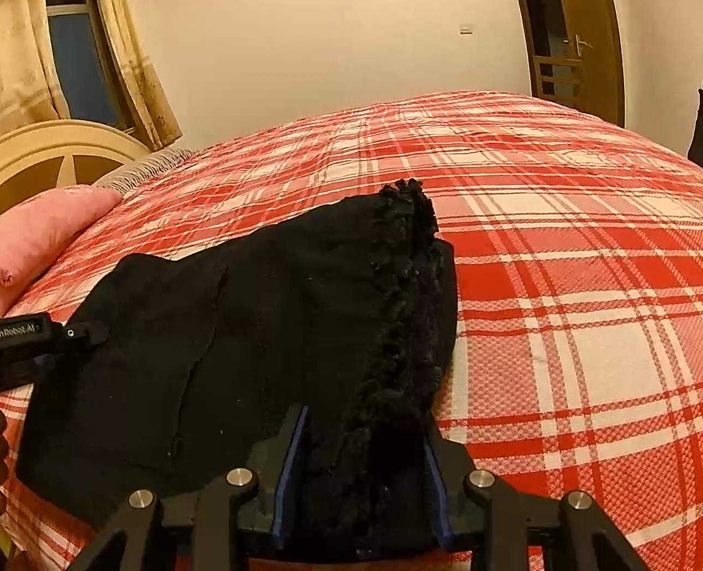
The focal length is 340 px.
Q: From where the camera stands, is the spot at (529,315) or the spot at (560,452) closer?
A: spot at (560,452)
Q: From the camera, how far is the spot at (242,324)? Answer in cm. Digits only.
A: 15.6
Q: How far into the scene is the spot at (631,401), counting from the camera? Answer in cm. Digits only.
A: 10.6
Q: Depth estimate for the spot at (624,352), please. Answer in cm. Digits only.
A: 12.4
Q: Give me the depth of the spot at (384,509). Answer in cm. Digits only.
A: 8.6
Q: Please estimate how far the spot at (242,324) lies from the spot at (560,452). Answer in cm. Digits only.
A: 15.4
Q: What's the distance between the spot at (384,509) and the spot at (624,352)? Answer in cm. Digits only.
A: 13.7
